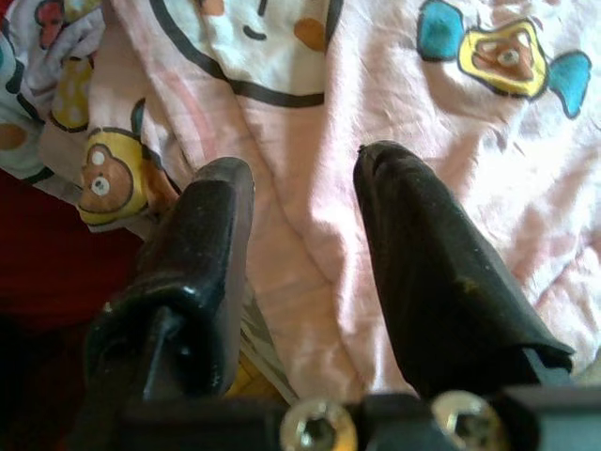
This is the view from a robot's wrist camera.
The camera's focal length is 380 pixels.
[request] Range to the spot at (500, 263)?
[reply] From where the picture was taken, the spot at (500, 263) is about 65 mm away.
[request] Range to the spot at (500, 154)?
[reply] From where the picture was taken, the spot at (500, 154) is about 245 mm away.
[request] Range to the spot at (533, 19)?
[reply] From where the picture was taken, the spot at (533, 19) is about 273 mm away.
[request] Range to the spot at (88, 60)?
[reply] From where the picture was taken, the spot at (88, 60) is about 305 mm away.
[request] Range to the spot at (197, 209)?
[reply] From where the picture was taken, the spot at (197, 209) is about 67 mm away.
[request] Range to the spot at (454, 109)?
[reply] From where the picture was taken, the spot at (454, 109) is about 252 mm away.
